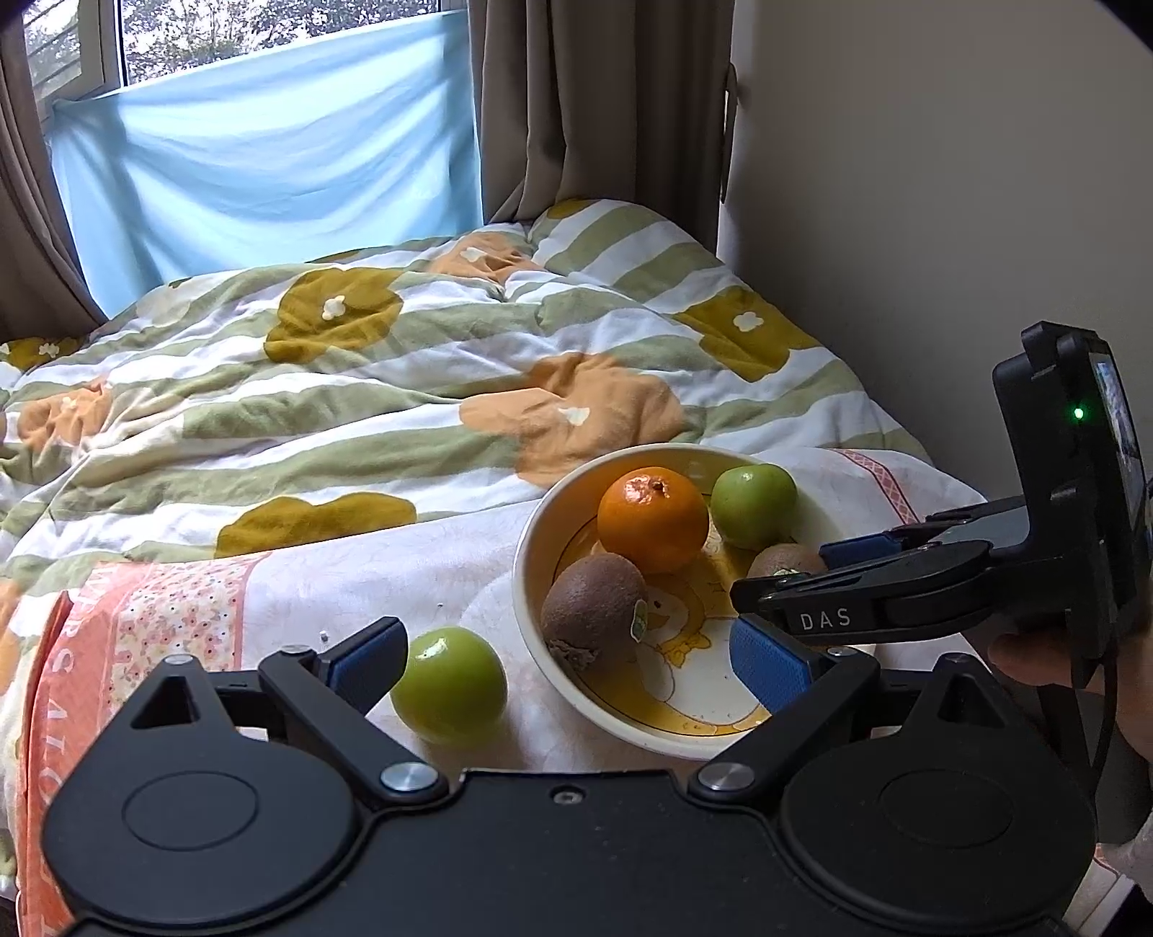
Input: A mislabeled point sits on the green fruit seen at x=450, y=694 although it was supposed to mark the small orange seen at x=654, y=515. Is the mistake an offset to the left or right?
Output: left
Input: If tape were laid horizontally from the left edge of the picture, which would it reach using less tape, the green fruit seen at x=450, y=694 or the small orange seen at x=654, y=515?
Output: the green fruit
